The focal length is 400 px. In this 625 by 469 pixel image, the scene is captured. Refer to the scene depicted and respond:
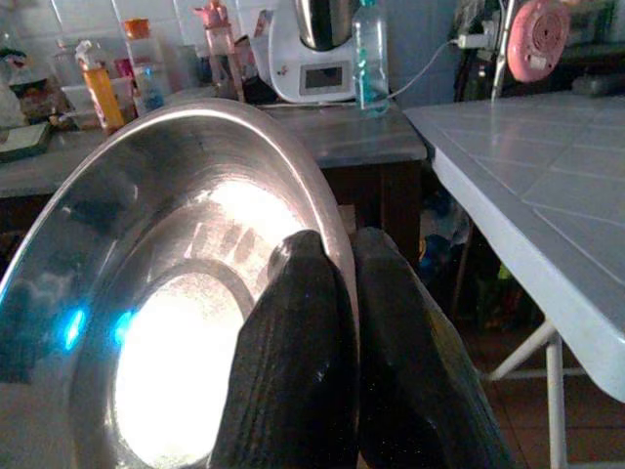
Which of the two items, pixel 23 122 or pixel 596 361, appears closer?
pixel 596 361

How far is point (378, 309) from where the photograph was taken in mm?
66

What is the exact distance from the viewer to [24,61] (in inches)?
44.08

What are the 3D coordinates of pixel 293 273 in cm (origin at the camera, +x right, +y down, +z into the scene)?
(-0.4, 0.8, 7.2)

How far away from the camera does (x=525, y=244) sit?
32.0 cm

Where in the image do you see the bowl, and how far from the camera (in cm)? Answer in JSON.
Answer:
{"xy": [167, 304], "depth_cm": 16.1}

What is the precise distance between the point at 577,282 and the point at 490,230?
12.0cm

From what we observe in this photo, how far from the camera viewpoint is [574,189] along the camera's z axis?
1.307 ft

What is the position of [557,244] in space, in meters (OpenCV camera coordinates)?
(0.191, 0.012, 0.313)

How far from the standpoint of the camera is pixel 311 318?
63mm

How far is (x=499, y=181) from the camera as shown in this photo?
44.0cm

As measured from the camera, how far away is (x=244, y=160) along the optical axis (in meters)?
0.134

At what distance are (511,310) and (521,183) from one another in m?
0.804

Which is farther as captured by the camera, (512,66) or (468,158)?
(512,66)

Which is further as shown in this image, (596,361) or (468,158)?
(468,158)

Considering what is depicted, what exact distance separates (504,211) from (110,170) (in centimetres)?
33.7

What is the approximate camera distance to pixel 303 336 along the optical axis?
0.200ft

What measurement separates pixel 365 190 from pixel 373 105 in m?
0.252
